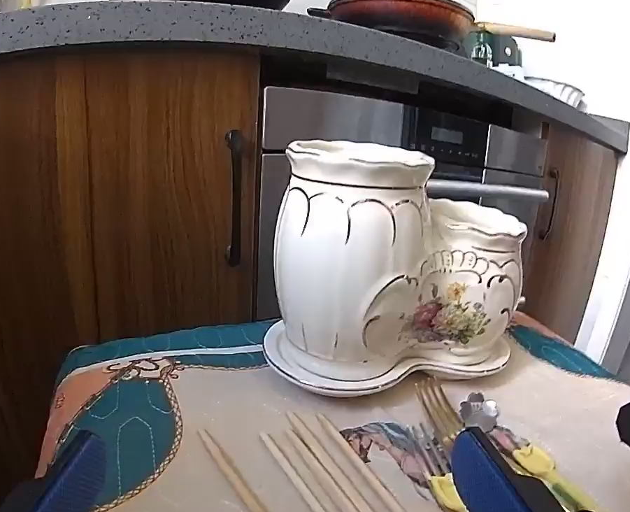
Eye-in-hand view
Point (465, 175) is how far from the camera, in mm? 655 mm
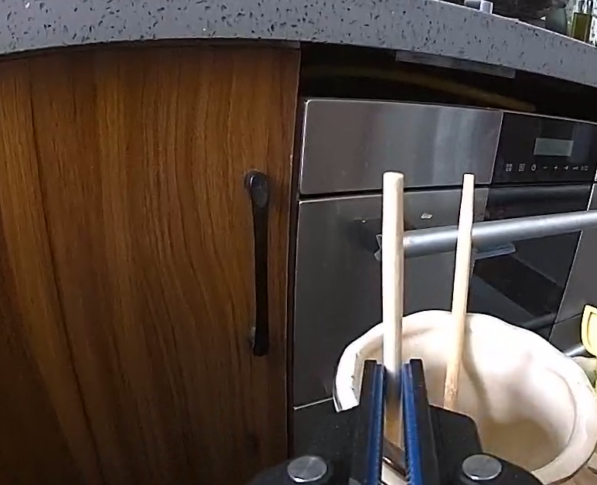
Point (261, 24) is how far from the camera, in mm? 274 mm
